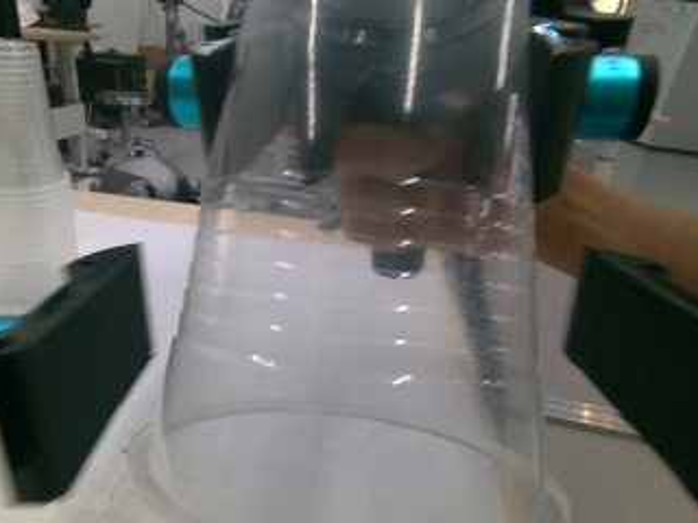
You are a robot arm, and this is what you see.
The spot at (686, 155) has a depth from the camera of 4.237 meters.
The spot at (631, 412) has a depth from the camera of 0.088 meters.
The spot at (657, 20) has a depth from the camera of 3.834 meters.
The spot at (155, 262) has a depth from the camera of 0.429 meters.
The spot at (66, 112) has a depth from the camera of 2.313 meters.
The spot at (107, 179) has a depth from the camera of 1.957 meters.
